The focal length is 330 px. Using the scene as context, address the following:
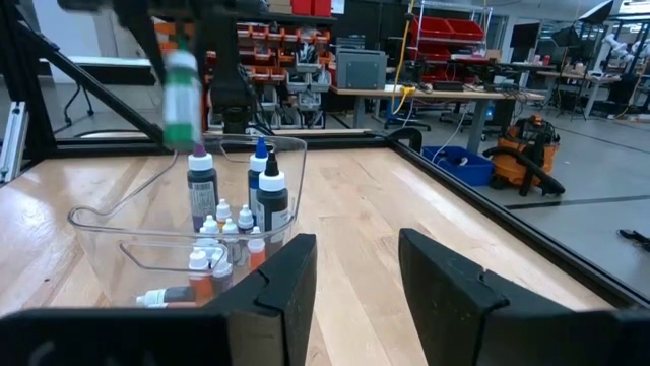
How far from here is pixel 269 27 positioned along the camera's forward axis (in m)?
2.122

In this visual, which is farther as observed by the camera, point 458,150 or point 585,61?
point 585,61

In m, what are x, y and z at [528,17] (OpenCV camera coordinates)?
(2.791, -2.303, 4.482)

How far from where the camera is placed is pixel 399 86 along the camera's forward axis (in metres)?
2.418

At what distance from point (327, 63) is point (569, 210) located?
2065mm

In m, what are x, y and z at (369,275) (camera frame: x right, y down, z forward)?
(0.046, 0.099, 0.358)

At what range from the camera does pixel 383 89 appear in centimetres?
234.8

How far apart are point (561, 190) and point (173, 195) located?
9.590ft

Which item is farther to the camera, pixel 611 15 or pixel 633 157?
pixel 611 15

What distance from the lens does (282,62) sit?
2.180m

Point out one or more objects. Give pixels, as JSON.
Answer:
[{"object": "white cap", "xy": [181, 61]}]

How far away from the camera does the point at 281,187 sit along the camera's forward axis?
1.135 feet

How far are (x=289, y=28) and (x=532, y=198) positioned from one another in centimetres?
220.7

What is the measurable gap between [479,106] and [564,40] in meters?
2.856

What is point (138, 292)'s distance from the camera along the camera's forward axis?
256 mm

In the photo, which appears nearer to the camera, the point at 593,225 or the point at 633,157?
the point at 593,225

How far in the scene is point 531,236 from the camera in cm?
42.3

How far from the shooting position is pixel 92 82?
59.9cm
